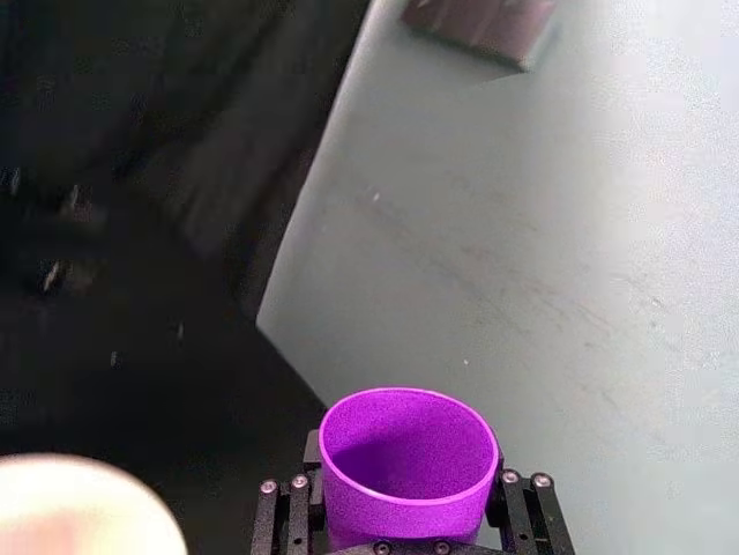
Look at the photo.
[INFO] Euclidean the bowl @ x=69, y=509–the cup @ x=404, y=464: 19.7cm.
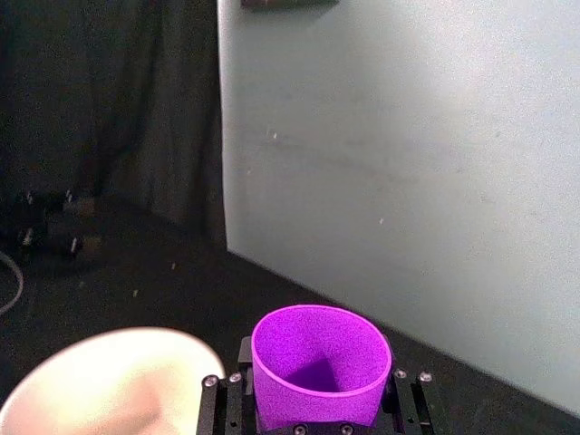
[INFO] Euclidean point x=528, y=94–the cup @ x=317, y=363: 61.3cm.
